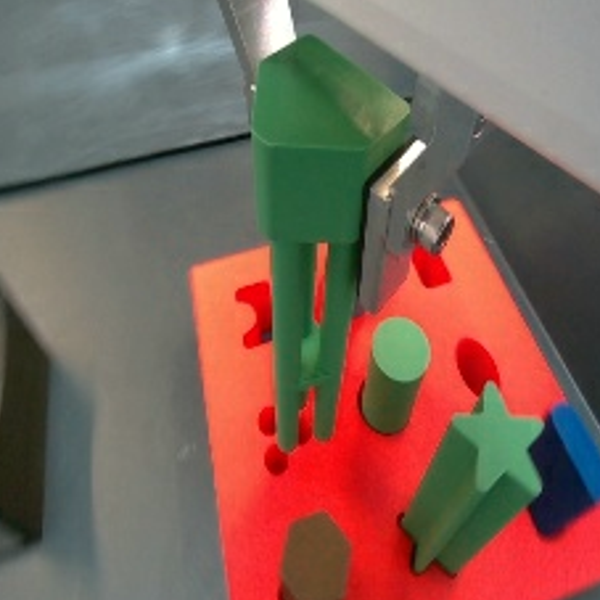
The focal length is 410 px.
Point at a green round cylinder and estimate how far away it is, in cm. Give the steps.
Position in the image: (400, 352)
Endpoints: (369, 370), (421, 381)
Apparent span = sqrt((421 - 369)^2 + (381 - 370)^2) = 53 px
Physical span ≈ 2.8 cm
Depth = focal length * physical span / apparent span = 410 * 2.8 / 53 = 21.7 cm
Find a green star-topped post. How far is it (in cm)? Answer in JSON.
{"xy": [482, 474], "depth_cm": 14.6}
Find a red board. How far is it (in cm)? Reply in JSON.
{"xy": [363, 477], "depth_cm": 24.7}
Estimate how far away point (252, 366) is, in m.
0.28
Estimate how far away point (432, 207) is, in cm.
11.8
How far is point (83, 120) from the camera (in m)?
0.43
